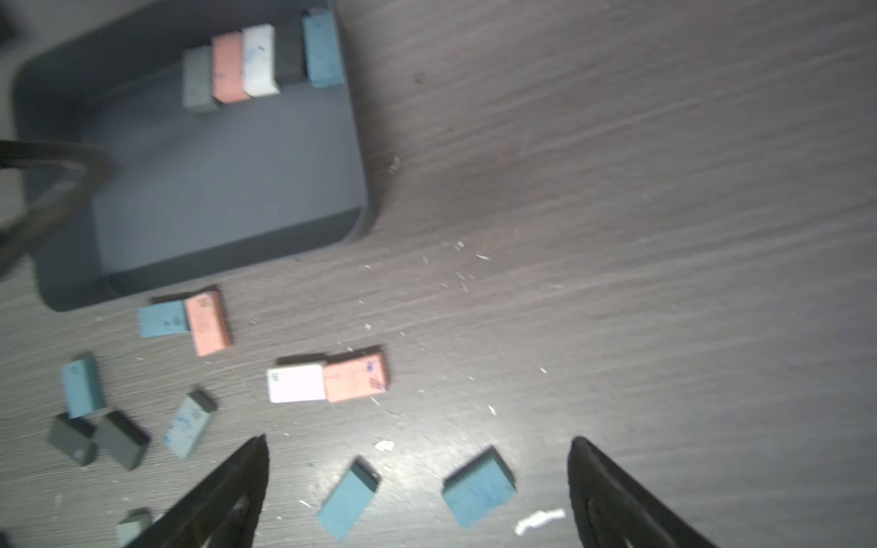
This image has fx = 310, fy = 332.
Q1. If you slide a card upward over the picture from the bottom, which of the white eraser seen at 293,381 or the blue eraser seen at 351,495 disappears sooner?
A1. The blue eraser.

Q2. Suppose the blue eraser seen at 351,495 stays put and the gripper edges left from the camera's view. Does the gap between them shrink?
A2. Yes.

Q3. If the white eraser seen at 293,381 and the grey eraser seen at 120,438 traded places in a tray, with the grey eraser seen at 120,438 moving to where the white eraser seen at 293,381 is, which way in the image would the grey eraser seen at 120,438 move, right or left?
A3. Right.

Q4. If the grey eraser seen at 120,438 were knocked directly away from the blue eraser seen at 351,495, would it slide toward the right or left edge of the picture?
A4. Left.

